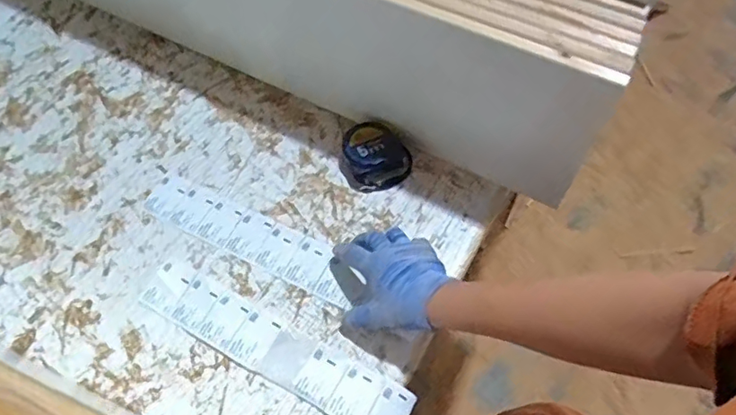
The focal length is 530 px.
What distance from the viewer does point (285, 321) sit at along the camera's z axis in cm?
58.3

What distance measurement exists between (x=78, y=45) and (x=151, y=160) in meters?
0.263

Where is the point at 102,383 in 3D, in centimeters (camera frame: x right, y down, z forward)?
(-27.8, 18.4, 56.0)

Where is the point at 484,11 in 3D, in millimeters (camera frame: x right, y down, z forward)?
(111, -186, 508)

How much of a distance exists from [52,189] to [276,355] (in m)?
0.375

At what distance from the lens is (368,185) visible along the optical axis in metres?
0.658

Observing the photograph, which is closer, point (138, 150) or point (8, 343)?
point (8, 343)

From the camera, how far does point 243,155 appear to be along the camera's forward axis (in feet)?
2.287

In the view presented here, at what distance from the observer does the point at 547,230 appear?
1384mm

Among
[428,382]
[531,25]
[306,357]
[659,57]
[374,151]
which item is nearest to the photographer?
[531,25]

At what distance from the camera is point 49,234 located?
2.132ft

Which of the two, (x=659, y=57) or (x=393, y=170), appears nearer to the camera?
(x=393, y=170)

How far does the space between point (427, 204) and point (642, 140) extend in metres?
1.003

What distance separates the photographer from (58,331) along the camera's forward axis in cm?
59.1

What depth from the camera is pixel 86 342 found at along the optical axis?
583 mm

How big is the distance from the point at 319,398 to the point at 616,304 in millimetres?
298

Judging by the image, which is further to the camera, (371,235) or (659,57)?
(659,57)

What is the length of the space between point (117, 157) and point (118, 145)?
20mm

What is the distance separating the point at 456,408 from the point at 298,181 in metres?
0.836

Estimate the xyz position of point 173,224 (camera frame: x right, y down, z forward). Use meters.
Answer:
(-0.236, 0.020, 0.651)

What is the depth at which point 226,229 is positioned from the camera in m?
0.646

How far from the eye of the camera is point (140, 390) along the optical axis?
556mm

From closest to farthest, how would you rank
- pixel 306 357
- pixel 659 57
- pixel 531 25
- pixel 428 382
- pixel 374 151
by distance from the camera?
pixel 531 25 < pixel 306 357 < pixel 374 151 < pixel 428 382 < pixel 659 57
